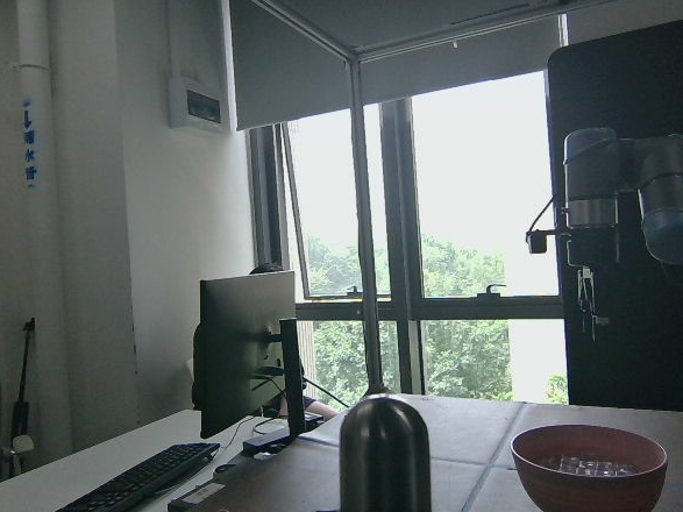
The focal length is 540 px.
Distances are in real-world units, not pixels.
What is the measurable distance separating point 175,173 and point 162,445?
1.57 metres

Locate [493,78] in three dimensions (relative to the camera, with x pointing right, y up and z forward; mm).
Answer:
(742, 864, 2620)

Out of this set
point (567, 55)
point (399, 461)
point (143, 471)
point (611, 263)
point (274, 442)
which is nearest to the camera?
point (399, 461)

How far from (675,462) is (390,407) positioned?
0.97m

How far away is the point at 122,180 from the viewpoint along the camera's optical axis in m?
2.38

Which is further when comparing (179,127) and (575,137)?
(179,127)

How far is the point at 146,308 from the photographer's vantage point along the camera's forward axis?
2.43 metres

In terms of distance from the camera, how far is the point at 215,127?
2969mm

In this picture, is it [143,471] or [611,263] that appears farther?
[143,471]

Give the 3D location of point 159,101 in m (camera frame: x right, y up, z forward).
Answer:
(-0.887, 0.754, 2.653)

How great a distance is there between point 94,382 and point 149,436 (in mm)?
1046

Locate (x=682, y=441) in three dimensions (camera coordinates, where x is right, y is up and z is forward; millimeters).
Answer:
(627, -342, 985)

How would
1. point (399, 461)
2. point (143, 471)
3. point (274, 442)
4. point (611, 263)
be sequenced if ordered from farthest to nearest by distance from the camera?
point (274, 442)
point (143, 471)
point (611, 263)
point (399, 461)

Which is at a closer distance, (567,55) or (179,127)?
(567,55)

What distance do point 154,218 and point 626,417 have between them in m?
2.10

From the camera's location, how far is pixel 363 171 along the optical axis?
1.50m

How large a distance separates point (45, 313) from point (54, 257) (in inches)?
10.03

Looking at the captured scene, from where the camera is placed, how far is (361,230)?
149.7cm

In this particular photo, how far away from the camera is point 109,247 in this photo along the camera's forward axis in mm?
2411

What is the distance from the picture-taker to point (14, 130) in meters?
2.59

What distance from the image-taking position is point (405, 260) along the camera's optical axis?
2.94 meters

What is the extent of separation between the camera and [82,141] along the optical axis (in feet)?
8.15

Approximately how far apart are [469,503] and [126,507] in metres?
0.69
